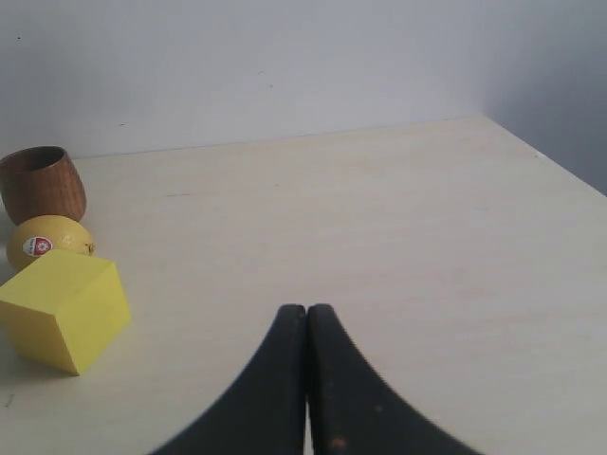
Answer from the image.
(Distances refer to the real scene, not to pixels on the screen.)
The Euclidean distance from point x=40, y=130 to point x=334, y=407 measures 668 mm.
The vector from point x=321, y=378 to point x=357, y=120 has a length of 634 mm.
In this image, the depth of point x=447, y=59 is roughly 665 mm.
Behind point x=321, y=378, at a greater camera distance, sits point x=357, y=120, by 609 mm.
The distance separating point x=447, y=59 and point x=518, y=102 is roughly 148 mm.
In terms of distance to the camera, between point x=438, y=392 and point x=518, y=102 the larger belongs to point x=518, y=102.
